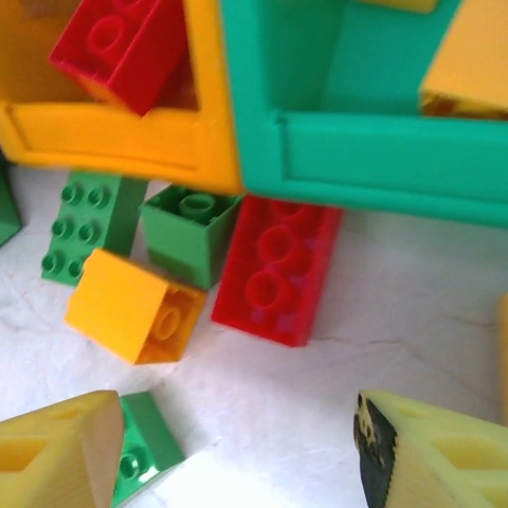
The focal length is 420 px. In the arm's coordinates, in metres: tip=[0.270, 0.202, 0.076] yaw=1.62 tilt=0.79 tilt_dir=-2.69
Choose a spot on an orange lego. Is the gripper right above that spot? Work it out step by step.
Orange lego: pixel (141, 314)
Going straight down, the gripper lands at: (303, 393)
Error right in the image: about -0.051 m
Error up in the image: about 0.028 m
Image right, in the arm's axes = (cos(yaw), sin(yaw)) = (cos(1.62), sin(1.62)) = (-0.049, 0.999)
Image up, in the arm's axes = (-sin(yaw), cos(yaw)) = (-0.999, -0.049)
Move = error right * image right + error up * image up = -0.051 * (-0.049, 0.999) + 0.028 * (-0.999, -0.049) = (-0.025, -0.052) m
New position = tip + move = (0.270, 0.202) + (-0.025, -0.052) = (0.245, 0.150) m
Distance to move = sqrt((-0.025)^2 + (-0.052)^2) = 0.058 m
Lined up (within 0.02 m)? 0.058 >= 0.02, so no
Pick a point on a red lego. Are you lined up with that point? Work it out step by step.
Red lego: pixel (284, 240)
Going straight down, the gripper lands at: (303, 393)
Error right in the image: about 0.001 m
Error up in the image: about 0.052 m
Image right, in the arm's axes = (cos(yaw), sin(yaw)) = (cos(1.62), sin(1.62)) = (-0.049, 0.999)
Image up, in the arm's axes = (-sin(yaw), cos(yaw)) = (-0.999, -0.049)
Move = error right * image right + error up * image up = 0.001 * (-0.049, 0.999) + 0.052 * (-0.999, -0.049) = (-0.052, -0.002) m
New position = tip + move = (0.270, 0.202) + (-0.052, -0.002) = (0.218, 0.200) m
Distance to move = sqrt((-0.052)^2 + (-0.002)^2) = 0.052 m
Lined up (within 0.02 m)? 0.052 >= 0.02, so no
